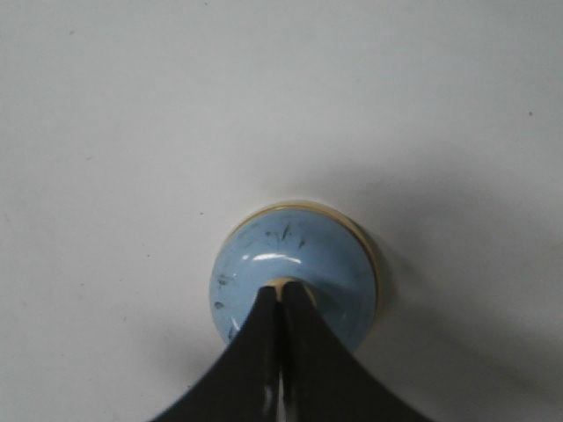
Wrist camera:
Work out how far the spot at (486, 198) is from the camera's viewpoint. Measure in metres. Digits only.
0.162
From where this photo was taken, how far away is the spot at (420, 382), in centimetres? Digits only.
16.7
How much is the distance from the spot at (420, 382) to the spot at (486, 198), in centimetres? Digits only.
7.4
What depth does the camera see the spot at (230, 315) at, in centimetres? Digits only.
14.2
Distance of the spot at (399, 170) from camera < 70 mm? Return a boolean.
false
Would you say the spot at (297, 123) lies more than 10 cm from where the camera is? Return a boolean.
true
